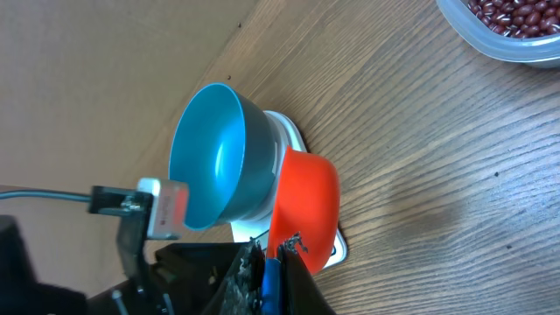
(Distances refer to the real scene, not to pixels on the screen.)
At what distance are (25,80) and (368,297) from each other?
0.65 m

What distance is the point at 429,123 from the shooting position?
0.819ft

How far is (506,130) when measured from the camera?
209 millimetres

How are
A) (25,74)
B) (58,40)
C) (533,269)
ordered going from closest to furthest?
(533,269) < (58,40) < (25,74)

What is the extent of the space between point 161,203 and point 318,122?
0.21 metres

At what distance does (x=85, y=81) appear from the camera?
53.7 cm

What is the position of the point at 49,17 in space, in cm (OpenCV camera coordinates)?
(-34.5, -21.1, 42.6)

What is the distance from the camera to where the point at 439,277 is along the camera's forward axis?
0.738 feet

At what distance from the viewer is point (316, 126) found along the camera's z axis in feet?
1.12

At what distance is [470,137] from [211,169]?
30.5 cm

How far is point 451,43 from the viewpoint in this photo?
0.809ft

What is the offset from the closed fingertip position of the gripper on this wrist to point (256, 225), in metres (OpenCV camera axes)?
(-0.026, 0.051, 0.260)

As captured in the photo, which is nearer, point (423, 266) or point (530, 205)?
point (530, 205)

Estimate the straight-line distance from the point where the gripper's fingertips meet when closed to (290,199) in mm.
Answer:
34

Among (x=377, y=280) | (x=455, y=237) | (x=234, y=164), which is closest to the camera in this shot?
(x=455, y=237)

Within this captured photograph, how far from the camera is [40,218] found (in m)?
0.79

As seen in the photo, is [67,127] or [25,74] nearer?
[25,74]

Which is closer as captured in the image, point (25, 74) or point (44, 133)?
point (25, 74)

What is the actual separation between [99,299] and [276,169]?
19.1 cm

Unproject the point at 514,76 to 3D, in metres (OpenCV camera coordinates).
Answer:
(0.178, -0.060, 0.211)

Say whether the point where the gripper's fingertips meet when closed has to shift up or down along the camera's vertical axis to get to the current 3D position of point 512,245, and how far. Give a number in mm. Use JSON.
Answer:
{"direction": "down", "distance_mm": 27}

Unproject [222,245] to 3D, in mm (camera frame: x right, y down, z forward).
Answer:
(-49, 80, 255)

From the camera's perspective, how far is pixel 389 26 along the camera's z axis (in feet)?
0.96

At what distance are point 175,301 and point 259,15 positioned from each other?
0.44 meters

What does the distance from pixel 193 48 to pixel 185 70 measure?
56mm

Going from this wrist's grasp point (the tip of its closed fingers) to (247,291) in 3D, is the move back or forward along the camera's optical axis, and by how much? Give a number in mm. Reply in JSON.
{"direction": "back", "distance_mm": 32}

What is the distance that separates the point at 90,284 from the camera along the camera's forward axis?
2.639 feet
